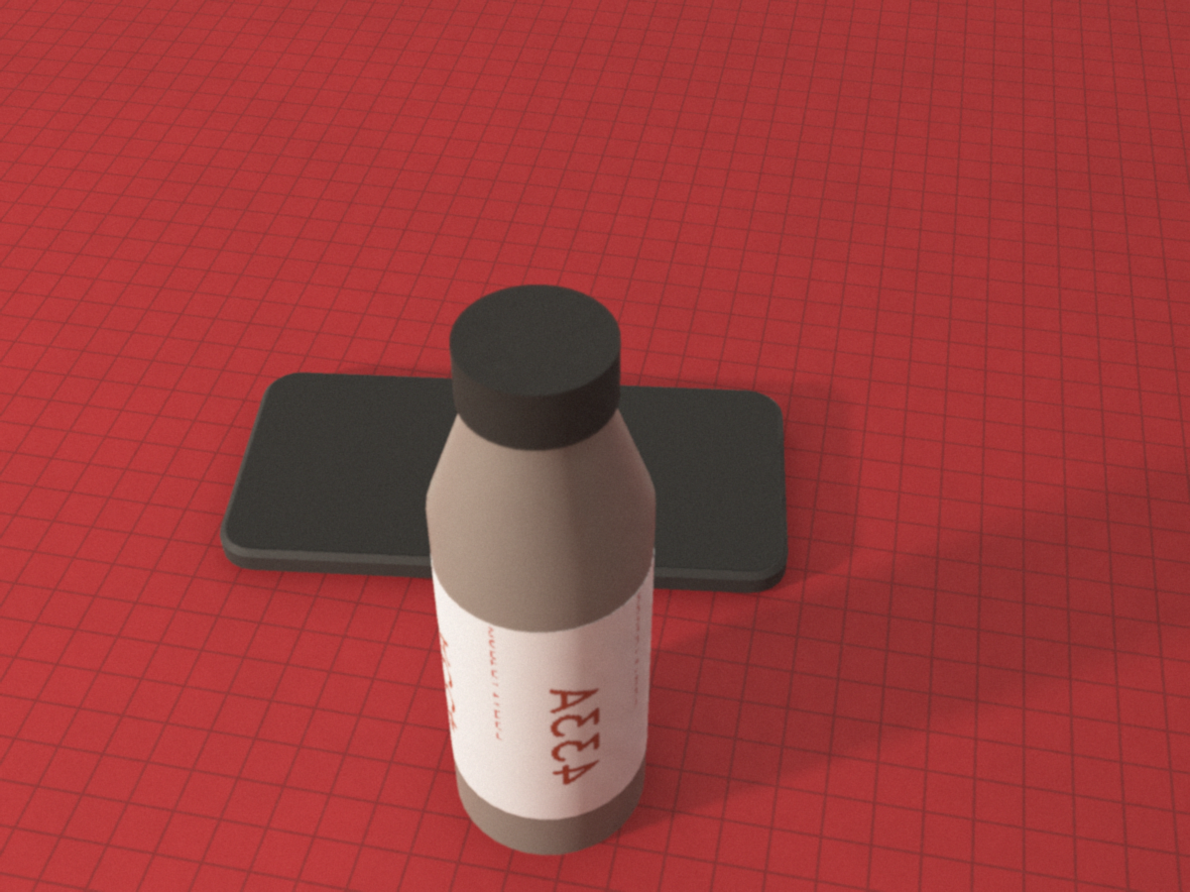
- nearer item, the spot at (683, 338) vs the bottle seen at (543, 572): bottle seen at (543, 572)
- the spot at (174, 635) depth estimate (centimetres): 39
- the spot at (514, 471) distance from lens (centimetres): 27
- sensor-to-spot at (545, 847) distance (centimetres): 34
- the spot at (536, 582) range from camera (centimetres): 28
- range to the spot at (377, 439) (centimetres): 43
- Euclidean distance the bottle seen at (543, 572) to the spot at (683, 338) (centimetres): 21
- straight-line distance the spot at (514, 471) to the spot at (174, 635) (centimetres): 16
